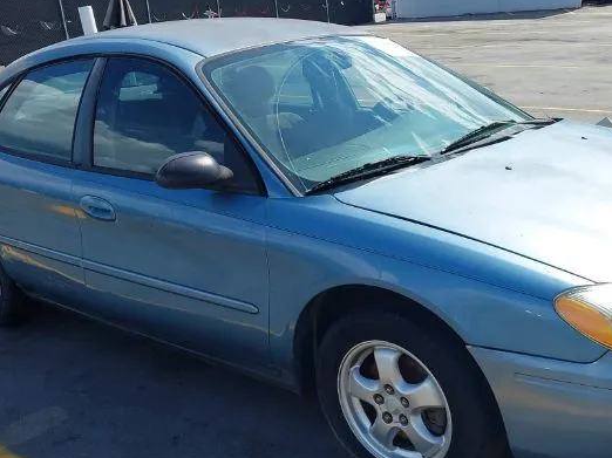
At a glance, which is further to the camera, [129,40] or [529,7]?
[529,7]

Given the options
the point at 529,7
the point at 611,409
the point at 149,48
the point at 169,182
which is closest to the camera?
the point at 611,409

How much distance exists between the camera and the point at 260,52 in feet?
12.0

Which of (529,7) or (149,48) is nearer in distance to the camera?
(149,48)

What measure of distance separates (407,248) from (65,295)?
2.15 metres

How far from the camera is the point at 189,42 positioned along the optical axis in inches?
145

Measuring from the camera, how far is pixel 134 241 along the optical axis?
3.60 meters

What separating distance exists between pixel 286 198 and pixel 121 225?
92cm

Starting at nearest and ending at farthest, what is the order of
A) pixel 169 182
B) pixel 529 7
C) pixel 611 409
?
pixel 611 409 < pixel 169 182 < pixel 529 7

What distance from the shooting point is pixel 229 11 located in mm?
30494

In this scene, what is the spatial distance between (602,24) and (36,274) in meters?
23.9

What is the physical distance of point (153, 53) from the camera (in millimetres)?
3656

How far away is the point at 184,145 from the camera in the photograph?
3.48 metres

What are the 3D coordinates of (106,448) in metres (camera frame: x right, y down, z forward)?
(-0.82, 0.91, 3.51)

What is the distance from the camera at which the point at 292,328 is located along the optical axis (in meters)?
3.05

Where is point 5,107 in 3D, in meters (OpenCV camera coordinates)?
(-1.56, -0.63, 4.58)

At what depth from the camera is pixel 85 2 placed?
2607 cm

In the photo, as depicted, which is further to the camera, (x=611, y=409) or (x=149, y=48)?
(x=149, y=48)

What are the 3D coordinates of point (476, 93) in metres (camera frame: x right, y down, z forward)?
(0.82, -0.65, 4.01)

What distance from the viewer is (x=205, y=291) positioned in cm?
333

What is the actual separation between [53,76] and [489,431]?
2.81m

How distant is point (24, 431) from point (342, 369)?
5.31ft

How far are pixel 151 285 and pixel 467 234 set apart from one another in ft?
4.93
